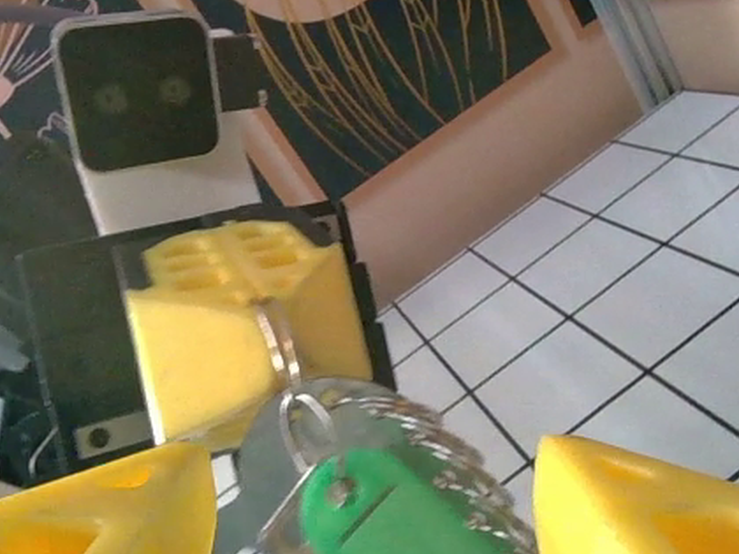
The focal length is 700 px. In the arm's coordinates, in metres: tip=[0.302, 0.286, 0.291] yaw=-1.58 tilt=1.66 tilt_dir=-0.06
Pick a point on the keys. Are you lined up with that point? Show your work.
Keys: pixel (403, 539)
Spot straight below the gripper: below the picture
Offset right in the picture ≈ -0.010 m
Offset up in the picture ≈ 0.018 m
Picture right, in the arm's axes = (cos(yaw), sin(yaw)) = (cos(-1.58), sin(-1.58)) = (-0.009, -1.000)
Picture up, in the arm's axes = (-sin(yaw), cos(yaw)) = (1.000, -0.009)
Move = offset right × picture right + offset up × picture up = -0.010 × (-0.009, -1.000) + 0.018 × (1.000, -0.009) = (0.018, 0.010) m
Goal = tip + move = (0.302, 0.286) + (0.018, 0.010) = (0.320, 0.296) m
Distance to move = √(0.018² + 0.010²) = 0.021 m
Lined up (within 0.02 m)? 0.021 ≥ 0.02, so no
